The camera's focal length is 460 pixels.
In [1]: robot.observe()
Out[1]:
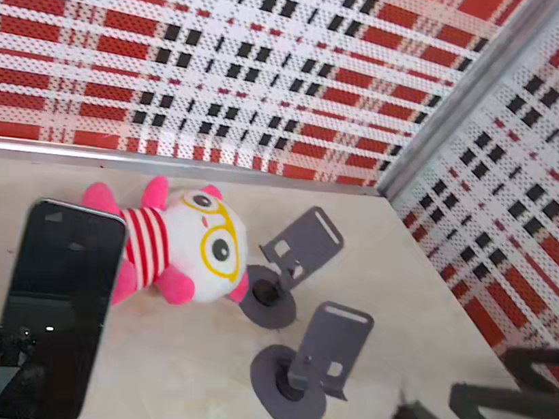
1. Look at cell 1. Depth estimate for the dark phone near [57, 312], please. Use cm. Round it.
30cm.
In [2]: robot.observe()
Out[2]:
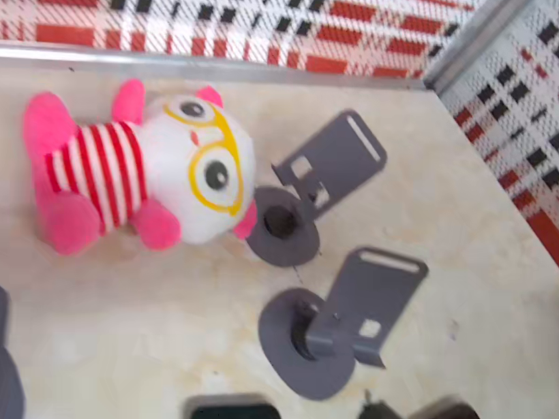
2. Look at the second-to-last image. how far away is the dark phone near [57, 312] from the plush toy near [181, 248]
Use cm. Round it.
18cm.
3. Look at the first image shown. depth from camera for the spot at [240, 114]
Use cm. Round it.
70cm.
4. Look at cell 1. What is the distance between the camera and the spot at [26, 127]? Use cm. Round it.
56cm.
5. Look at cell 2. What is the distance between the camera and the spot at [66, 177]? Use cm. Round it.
31cm.
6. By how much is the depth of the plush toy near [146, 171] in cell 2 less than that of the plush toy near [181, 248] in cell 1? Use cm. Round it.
13cm.
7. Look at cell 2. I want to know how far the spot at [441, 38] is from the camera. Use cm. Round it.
72cm.
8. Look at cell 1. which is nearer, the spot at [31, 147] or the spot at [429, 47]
The spot at [31, 147].
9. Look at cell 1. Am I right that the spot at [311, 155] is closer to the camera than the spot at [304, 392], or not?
No.
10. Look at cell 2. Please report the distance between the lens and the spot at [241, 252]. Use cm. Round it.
42cm.
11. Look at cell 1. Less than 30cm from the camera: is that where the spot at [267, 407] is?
No.
